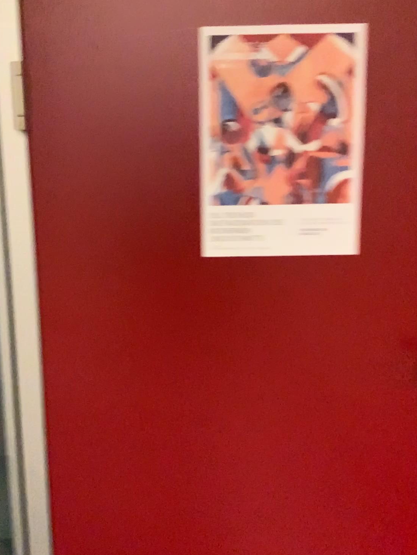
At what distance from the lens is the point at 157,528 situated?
4.24ft

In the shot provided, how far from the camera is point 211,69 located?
110 cm

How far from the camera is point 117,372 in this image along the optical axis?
122 cm

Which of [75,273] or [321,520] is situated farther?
[321,520]

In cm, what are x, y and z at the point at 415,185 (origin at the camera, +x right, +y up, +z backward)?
(39, 17, -115)

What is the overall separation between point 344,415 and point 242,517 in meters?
0.31

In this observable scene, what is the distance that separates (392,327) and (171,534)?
2.09ft

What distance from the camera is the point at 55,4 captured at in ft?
3.53

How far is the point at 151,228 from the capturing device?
1.16m

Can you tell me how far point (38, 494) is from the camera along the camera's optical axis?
1.27m

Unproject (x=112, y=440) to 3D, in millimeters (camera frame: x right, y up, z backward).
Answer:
(-199, -337, -1252)

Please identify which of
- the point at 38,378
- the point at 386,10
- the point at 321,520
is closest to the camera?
the point at 386,10

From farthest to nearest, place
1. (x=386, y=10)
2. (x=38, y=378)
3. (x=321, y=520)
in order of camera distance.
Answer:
(x=321, y=520), (x=38, y=378), (x=386, y=10)

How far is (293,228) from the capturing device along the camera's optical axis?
1.16m

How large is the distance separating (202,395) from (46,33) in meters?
0.76

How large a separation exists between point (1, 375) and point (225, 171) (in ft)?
1.99

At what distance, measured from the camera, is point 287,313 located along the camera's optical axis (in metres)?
1.19

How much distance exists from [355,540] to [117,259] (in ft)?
2.57

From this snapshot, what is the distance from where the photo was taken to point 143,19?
1.08 metres

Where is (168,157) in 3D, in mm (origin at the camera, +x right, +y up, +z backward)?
(-75, 226, -1137)

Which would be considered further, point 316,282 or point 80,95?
point 316,282

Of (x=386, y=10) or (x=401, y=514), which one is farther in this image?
(x=401, y=514)

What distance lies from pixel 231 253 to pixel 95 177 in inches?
11.6
